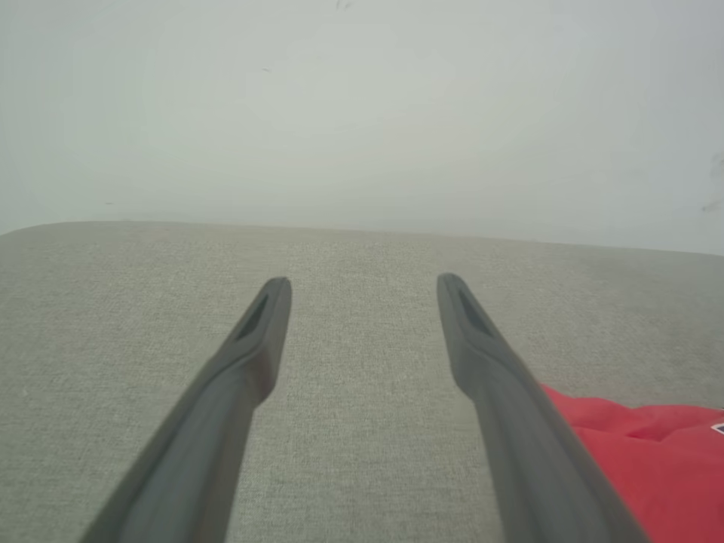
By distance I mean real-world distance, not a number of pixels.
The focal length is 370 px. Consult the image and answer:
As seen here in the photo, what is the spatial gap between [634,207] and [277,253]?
26.52 inches

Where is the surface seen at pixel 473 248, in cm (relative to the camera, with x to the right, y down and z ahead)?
(13.9, -3.0, 45.6)

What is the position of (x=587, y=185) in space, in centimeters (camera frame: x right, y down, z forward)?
(41.2, -15.7, 64.4)

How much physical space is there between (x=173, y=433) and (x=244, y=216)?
2.080 feet

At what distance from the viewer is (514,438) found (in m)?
0.062

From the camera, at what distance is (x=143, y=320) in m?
0.309

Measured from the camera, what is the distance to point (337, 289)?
363mm

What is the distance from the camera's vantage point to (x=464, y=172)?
622 mm

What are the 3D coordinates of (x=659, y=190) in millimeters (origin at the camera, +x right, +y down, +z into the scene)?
(562, -153, 652)

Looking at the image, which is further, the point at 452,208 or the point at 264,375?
the point at 452,208

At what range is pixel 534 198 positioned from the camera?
2.145ft

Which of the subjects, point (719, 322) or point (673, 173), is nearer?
point (719, 322)

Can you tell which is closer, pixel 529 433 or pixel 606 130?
pixel 529 433

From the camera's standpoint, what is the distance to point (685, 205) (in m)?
0.671

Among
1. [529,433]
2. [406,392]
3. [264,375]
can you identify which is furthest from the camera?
[406,392]

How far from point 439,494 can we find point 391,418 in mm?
54

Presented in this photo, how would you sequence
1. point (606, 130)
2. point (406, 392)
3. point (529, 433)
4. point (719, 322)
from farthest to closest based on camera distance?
1. point (606, 130)
2. point (719, 322)
3. point (406, 392)
4. point (529, 433)

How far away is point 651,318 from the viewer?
0.358m

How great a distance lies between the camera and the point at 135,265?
0.382 meters

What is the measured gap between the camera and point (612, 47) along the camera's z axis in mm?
520

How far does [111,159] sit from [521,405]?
28.49 inches

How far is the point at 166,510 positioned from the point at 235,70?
60.2cm

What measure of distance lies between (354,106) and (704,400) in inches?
21.27
